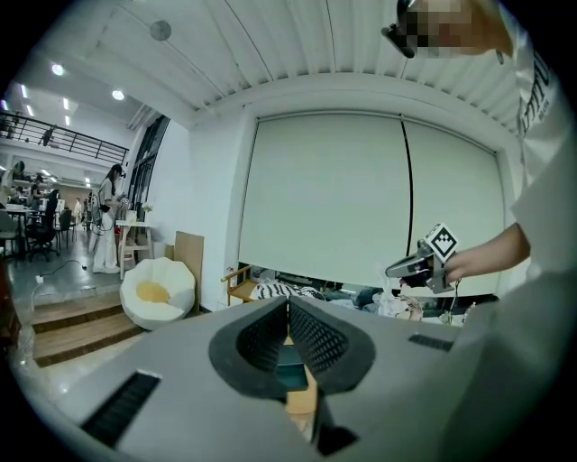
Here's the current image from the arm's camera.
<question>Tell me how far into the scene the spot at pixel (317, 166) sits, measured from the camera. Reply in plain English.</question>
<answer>The picture puts the spot at pixel (317, 166) at a depth of 1.30 m.</answer>
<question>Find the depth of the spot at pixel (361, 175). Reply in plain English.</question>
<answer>Along the camera's viewing axis, the spot at pixel (361, 175) is 1.18 m out.</answer>
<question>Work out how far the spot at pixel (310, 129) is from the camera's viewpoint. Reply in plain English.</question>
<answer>The depth of the spot at pixel (310, 129) is 1.32 m.</answer>
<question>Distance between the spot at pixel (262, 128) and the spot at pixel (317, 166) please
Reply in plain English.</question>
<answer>The distance from the spot at pixel (262, 128) to the spot at pixel (317, 166) is 0.93 m.</answer>
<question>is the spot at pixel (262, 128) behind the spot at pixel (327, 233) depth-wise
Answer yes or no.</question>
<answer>Yes.</answer>
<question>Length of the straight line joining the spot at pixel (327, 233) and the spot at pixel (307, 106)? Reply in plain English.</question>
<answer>The 3D distance between the spot at pixel (327, 233) and the spot at pixel (307, 106) comes to 1.48 m.</answer>
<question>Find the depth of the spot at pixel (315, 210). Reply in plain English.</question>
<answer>Seen from the camera, the spot at pixel (315, 210) lies at a depth of 1.30 m.</answer>
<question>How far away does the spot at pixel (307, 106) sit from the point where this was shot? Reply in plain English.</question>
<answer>Along the camera's viewing axis, the spot at pixel (307, 106) is 1.26 m out.</answer>
